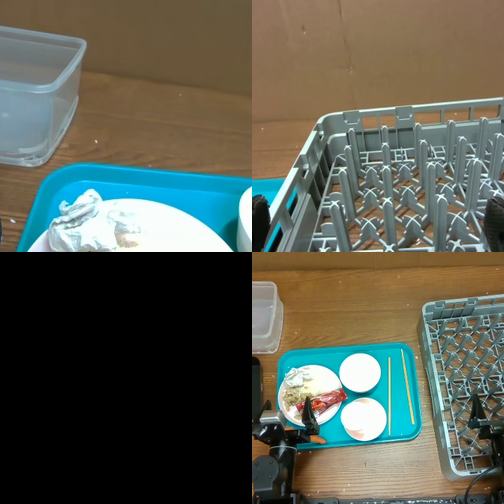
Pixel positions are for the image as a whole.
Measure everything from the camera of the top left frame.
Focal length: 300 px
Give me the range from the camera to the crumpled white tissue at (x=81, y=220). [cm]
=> 24.9cm
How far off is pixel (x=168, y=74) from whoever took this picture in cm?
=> 60.4cm
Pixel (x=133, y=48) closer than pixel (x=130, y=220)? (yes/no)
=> no
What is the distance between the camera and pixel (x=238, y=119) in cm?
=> 51.7cm
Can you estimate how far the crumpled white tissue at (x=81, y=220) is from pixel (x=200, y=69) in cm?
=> 43.7cm
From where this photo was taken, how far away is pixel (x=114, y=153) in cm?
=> 39.7cm
